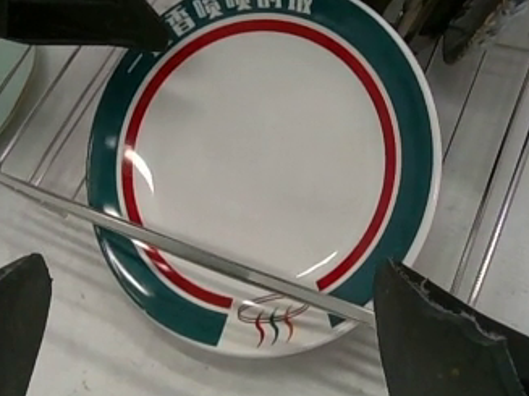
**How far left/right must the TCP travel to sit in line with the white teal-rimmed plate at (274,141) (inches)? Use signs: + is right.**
1.0

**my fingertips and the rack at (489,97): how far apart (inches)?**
12.2

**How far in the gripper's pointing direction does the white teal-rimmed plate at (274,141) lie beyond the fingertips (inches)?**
6.5

